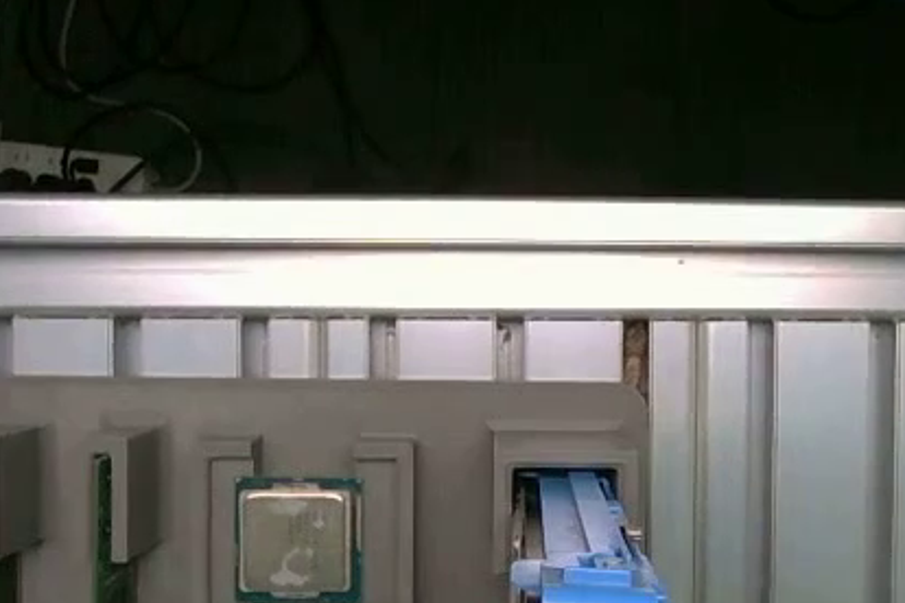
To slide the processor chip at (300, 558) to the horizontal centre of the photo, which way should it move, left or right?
right
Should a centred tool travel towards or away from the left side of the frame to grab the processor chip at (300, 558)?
towards
